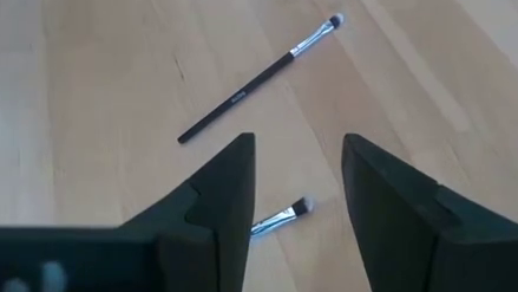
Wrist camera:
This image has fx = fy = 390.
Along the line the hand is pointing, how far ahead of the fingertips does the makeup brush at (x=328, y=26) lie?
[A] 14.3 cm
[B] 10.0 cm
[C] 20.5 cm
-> [C] 20.5 cm
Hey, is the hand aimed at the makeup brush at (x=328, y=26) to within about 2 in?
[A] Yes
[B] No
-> [A] Yes
